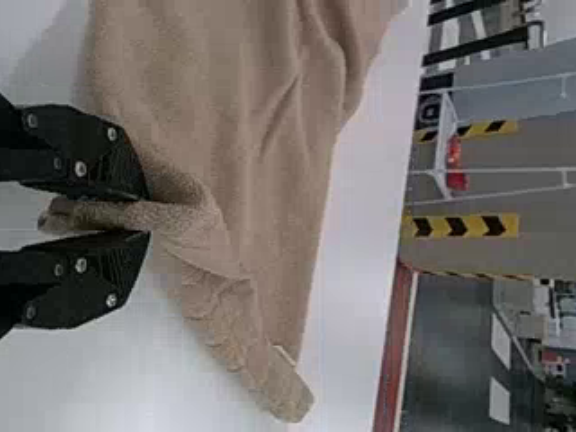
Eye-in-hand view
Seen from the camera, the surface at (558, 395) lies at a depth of 1192 cm.
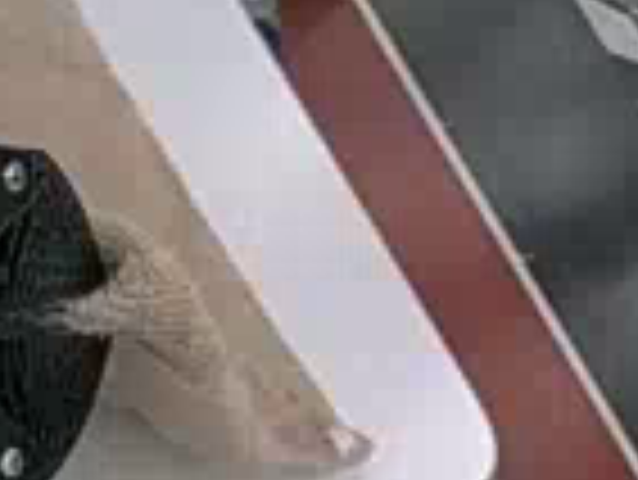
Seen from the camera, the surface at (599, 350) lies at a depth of 328 cm.
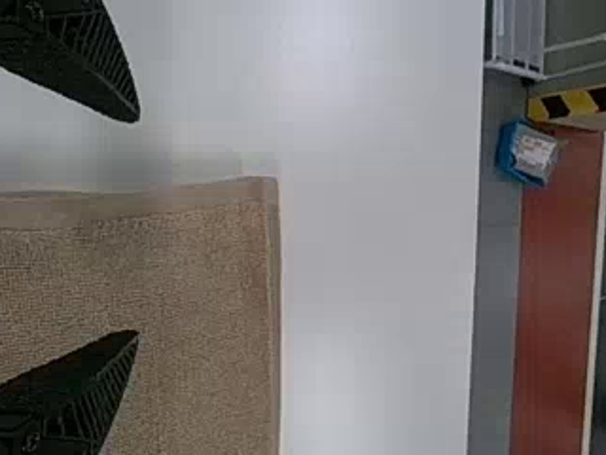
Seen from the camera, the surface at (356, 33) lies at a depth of 31 cm.
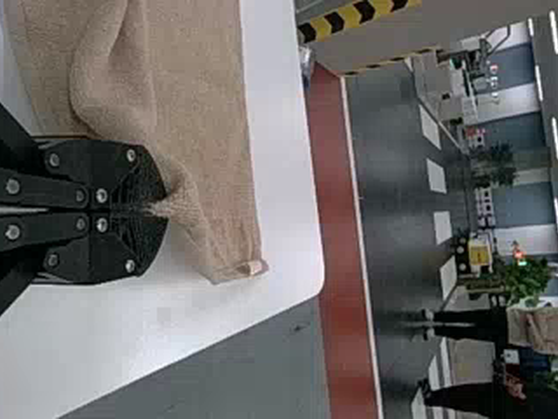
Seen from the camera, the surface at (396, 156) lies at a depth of 457 cm.
